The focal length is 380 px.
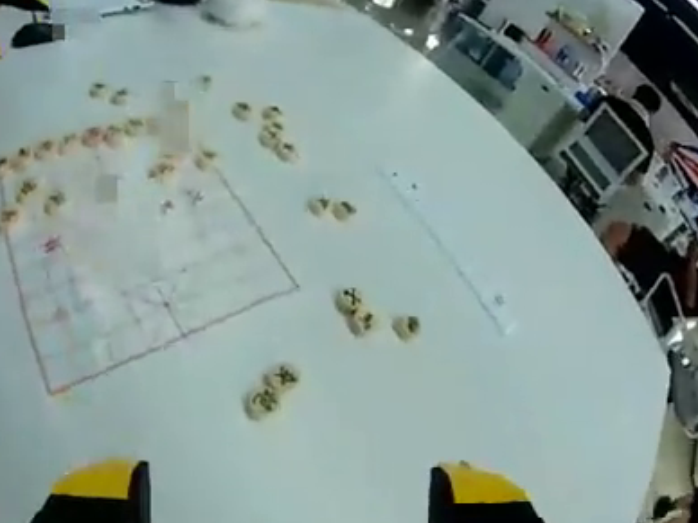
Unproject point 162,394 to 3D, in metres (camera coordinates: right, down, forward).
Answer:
(-0.140, 0.102, 0.252)

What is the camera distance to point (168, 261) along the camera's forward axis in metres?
0.32

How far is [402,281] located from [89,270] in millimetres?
325

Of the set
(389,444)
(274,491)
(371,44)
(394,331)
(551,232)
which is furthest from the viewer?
(371,44)

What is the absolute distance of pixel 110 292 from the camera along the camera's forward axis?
0.28 metres

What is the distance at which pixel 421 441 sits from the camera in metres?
0.32

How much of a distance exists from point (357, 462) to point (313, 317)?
13.9 centimetres

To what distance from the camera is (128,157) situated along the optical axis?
0.37 meters

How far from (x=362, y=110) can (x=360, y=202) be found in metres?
0.24

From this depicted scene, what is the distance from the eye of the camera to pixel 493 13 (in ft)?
12.71

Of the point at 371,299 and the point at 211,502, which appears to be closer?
the point at 211,502

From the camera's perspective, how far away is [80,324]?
0.25 metres

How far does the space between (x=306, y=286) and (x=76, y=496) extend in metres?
0.31

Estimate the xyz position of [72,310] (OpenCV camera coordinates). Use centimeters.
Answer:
(-22.7, 3.7, 25.2)

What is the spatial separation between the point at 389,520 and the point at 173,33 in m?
0.82

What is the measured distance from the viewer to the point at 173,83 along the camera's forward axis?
481mm

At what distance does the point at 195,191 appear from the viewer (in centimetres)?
37.8

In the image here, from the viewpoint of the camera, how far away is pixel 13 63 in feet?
1.26

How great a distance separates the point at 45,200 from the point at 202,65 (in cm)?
36.9

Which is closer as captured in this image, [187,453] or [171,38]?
[187,453]

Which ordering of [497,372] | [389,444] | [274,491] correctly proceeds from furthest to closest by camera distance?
[497,372], [389,444], [274,491]

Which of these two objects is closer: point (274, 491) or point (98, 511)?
point (98, 511)

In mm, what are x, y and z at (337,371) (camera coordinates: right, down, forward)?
(-9, 98, 329)
